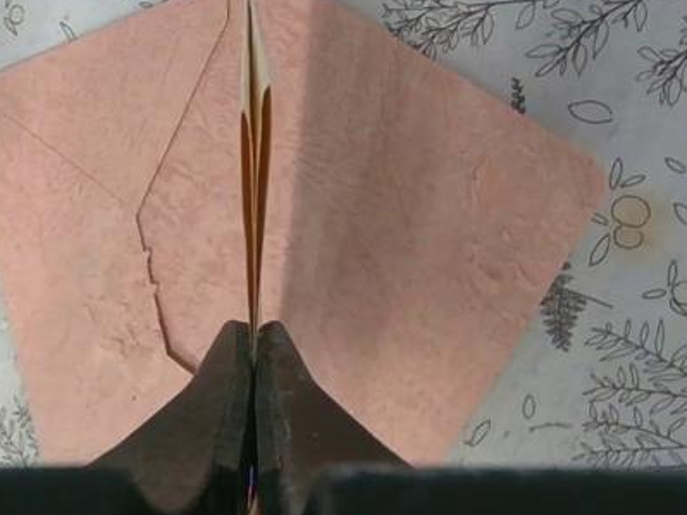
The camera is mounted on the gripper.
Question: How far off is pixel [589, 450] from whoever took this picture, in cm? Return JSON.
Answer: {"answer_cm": 20.4}

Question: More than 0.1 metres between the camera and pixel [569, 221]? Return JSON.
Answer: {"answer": true}

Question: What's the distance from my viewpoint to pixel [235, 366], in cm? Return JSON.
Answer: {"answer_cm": 11.4}

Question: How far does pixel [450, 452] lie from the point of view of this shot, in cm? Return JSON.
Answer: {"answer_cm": 21.3}

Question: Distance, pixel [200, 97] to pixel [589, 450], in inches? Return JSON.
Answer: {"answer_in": 5.8}

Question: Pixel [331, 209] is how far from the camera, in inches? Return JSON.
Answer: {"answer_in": 8.4}

